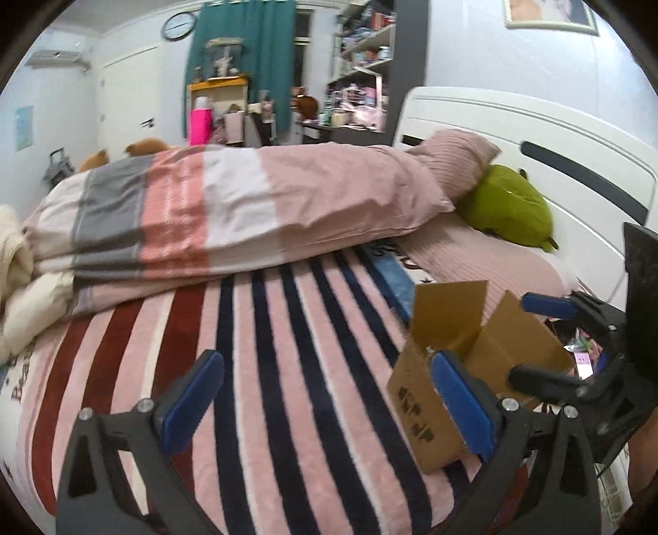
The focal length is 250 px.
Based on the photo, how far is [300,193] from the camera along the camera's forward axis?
0.55m

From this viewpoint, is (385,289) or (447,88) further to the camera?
(447,88)

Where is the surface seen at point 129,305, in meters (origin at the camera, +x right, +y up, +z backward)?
(-0.430, -0.060, -0.420)

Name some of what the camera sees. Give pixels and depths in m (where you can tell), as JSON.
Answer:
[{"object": "striped blanket", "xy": [267, 350], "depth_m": 0.393}, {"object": "green plush", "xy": [505, 206], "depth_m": 0.562}, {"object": "white headboard", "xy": [534, 140]}]

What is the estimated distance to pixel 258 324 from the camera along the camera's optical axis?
1.444 feet

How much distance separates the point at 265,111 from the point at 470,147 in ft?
7.63

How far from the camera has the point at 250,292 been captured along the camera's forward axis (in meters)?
0.51

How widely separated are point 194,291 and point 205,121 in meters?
2.28

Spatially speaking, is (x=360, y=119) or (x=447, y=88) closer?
(x=447, y=88)

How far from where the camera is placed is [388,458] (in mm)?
257

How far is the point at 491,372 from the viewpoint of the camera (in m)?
0.29

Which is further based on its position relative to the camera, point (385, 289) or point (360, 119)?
point (360, 119)

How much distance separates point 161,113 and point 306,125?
177.0 cm

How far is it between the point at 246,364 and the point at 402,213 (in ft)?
1.60

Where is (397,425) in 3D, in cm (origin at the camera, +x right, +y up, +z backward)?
(9.6, -20.4, -29.7)

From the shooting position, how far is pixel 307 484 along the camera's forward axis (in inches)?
8.91

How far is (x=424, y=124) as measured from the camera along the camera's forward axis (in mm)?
1090

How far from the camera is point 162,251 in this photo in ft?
1.47
